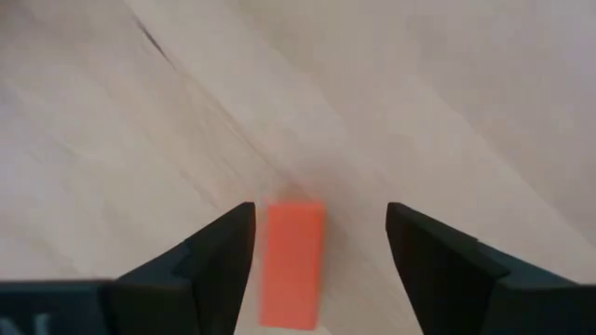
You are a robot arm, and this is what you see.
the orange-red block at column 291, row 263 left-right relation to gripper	left
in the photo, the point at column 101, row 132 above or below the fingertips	above
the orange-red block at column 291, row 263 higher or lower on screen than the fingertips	lower
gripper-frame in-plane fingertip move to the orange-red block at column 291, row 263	0.5 inches left and 1.4 inches down
